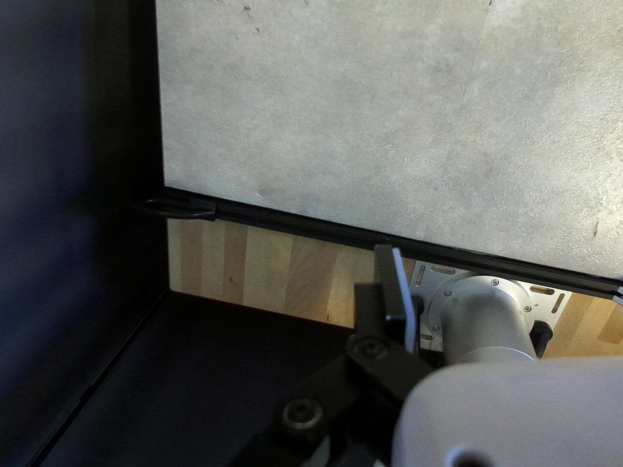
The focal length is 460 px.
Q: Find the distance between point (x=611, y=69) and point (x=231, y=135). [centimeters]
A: Taking depth into account, point (x=611, y=69) and point (x=231, y=135) are 37.3 centimeters apart.
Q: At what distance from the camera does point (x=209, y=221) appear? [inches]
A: Point (x=209, y=221) lies at roughly 22.2 inches from the camera.
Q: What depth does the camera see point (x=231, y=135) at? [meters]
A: The camera is separated from point (x=231, y=135) by 0.497 meters.
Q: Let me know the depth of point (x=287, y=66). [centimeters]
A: The range from the camera to point (x=287, y=66) is 45.1 centimeters.
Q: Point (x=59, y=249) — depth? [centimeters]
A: The depth of point (x=59, y=249) is 61.6 centimeters.
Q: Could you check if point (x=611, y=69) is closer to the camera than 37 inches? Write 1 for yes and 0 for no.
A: 1
